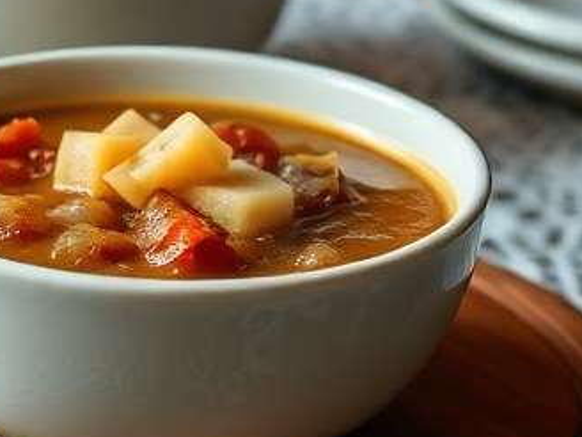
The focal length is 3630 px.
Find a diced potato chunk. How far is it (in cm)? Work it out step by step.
Position in the image: (243, 201)
Edge pixels: (183, 196), (295, 203)
Apparent span = √((295 − 183)² + (203 − 196)²) = 112 px
Physical span ≈ 2.4 cm
Distance from the camera = focal length × physical span ÷ apparent span = 3630 × 2.4 ÷ 112 = 77.8 cm
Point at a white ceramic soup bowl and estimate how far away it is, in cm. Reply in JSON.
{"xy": [164, 336], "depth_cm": 72.4}
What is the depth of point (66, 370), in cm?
73.3
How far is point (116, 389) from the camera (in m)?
0.733
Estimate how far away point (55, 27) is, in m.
0.942
